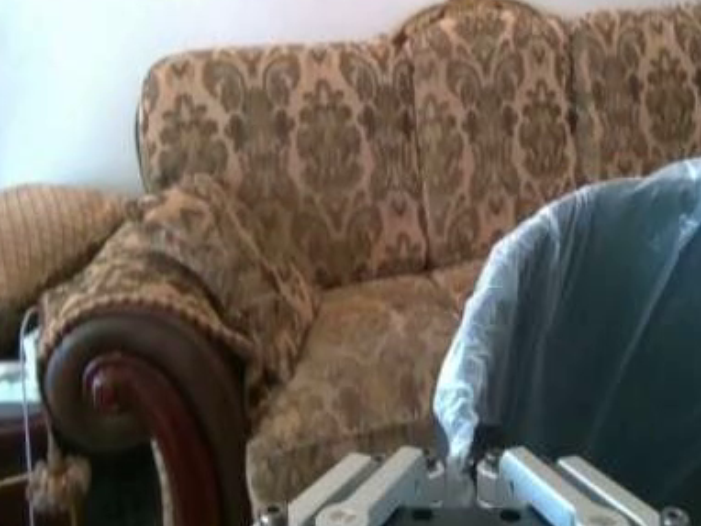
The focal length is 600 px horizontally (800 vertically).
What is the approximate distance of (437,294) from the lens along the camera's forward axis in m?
1.588

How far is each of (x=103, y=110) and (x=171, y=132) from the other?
0.389 metres

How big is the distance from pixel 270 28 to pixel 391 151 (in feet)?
1.734

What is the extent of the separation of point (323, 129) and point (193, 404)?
0.758 m

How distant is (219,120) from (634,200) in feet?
4.941

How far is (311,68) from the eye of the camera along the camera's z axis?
1.700 meters

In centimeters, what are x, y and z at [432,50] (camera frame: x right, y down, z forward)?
(24.7, -48.7, 177.9)

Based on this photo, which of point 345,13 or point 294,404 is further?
point 345,13

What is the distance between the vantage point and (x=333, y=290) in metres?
1.701

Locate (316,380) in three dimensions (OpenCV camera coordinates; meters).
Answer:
(-0.068, 0.180, 1.258)

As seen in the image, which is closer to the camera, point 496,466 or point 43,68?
point 496,466

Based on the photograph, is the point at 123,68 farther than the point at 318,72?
Yes

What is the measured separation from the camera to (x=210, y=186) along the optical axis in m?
1.472

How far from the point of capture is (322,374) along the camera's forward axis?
1.272 m

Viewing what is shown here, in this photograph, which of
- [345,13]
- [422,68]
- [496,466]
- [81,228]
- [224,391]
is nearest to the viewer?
[496,466]

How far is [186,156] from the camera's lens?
64.68 inches

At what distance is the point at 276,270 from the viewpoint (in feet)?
4.569

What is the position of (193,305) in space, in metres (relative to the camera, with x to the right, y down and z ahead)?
(-0.297, 0.058, 1.185)

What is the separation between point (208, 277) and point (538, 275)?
3.564 ft

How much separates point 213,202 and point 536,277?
1.152m

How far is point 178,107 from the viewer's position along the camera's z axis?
5.379ft

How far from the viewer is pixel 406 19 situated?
1.996m

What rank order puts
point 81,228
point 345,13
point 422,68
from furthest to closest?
1. point 345,13
2. point 422,68
3. point 81,228
